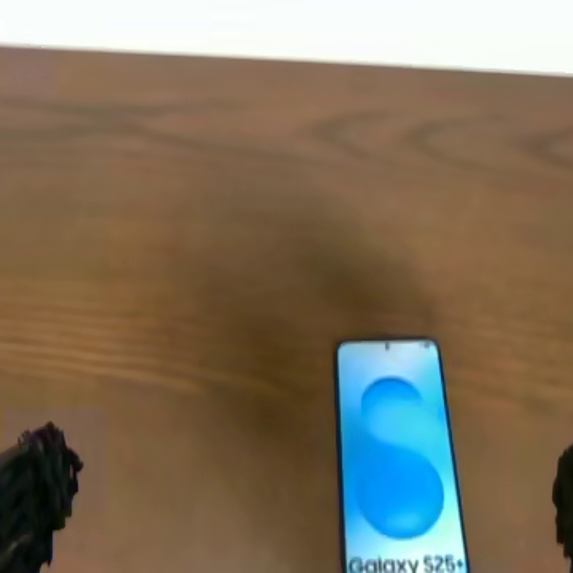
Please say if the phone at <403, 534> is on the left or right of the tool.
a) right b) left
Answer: a) right
